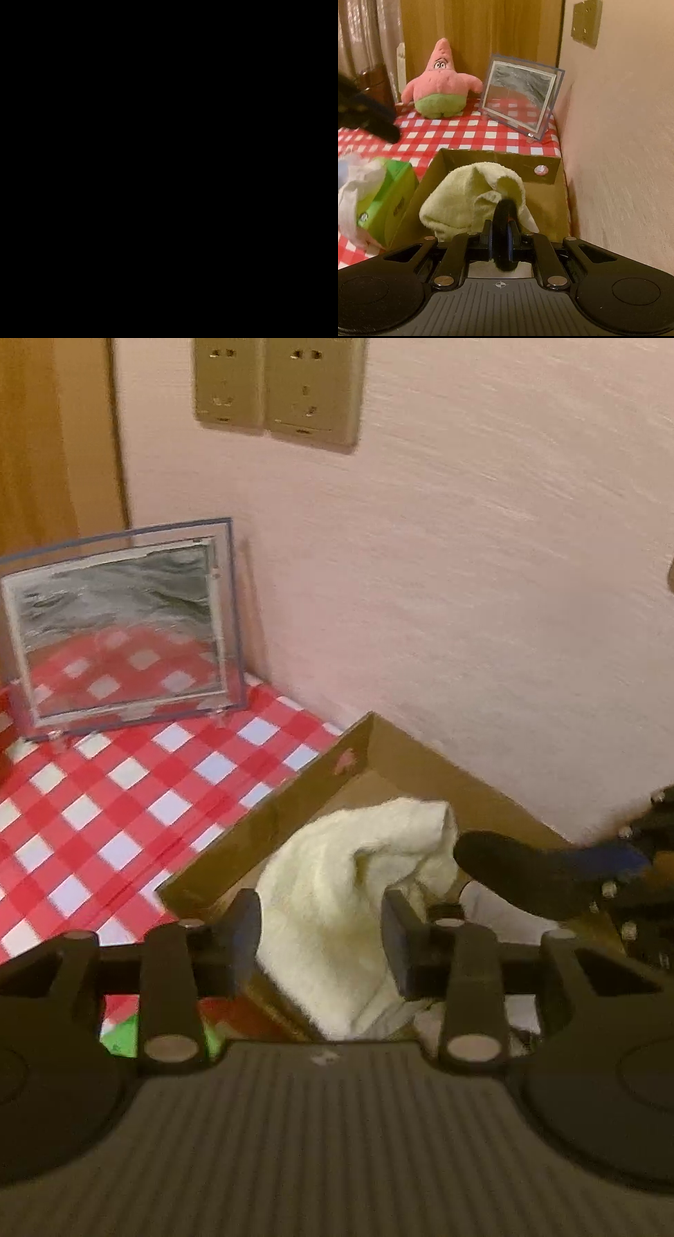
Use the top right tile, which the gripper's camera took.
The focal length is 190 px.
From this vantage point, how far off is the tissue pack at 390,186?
Approx. 24.8 centimeters.

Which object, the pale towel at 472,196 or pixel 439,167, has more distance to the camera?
Pixel 439,167.

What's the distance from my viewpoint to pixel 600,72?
Approx. 23.3 centimeters.

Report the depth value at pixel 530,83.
Approx. 42.4 centimeters.

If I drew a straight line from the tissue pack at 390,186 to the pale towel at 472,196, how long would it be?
Approx. 12.8 centimeters.

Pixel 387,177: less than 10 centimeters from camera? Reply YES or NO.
NO.

